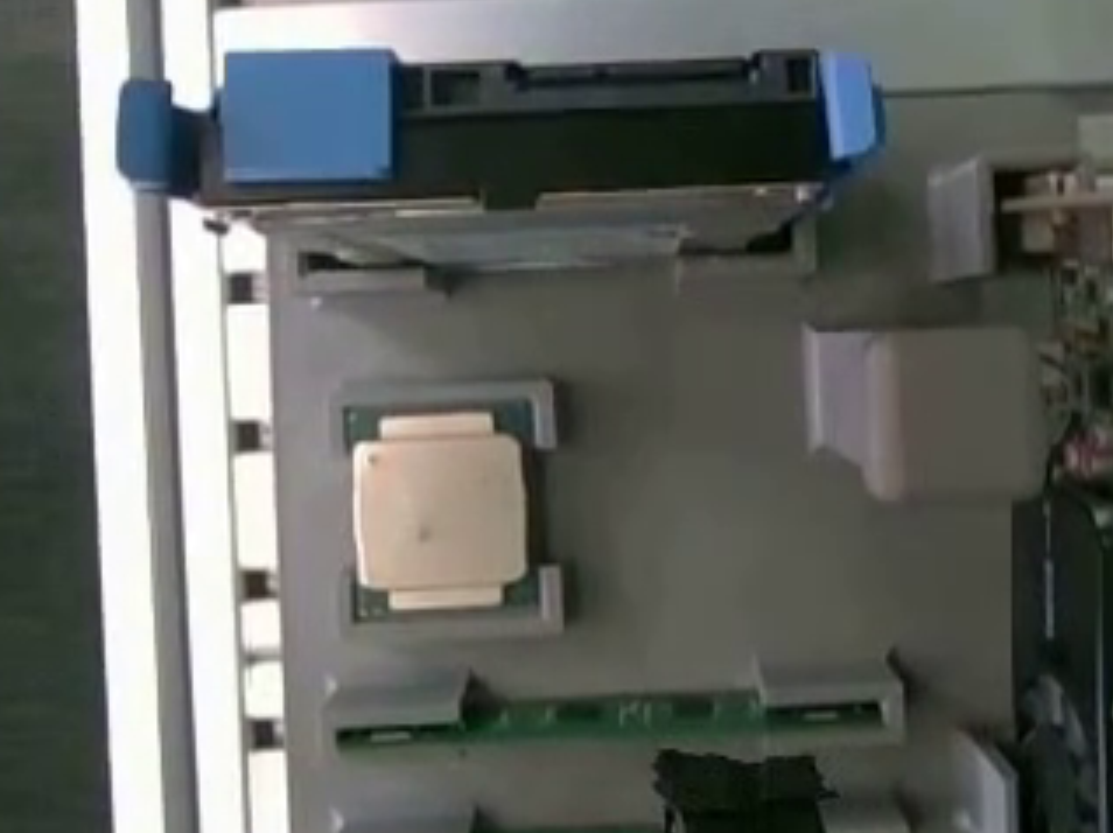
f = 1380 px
Q1. How must the expansion card @ column 1097, row 645 translate in the camera frame (left/right, up/down, forward/back) to arrive where the grey holder tray @ column 677, row 558 is?
A) left 9.0 centimetres, up 0.6 centimetres, forward 6.8 centimetres B) right 9.0 centimetres, up 0.6 centimetres, forward 6.8 centimetres
A1. A

Q2. From the camera's view, to reach the processor chip, which way must the grey holder tray @ column 677, row 558 travel horizontally?
A) left B) right
A2. A

Q3. In comparison with the expansion card, is the blue caddy positioned left or right in the photo?
A) left B) right
A3. A

Q4. Which way, closer to the camera or farther from it, must the blue caddy be carried to arrive at the processor chip?
A) farther B) closer
A4. A

Q5. Is a finger opening of 7 centimetres wide enough for the processor chip?
A) No B) Yes
A5. B

Q6. Is the expansion card located up or down from the processor chip, as seen in the picture?
A) up B) down
A6. B

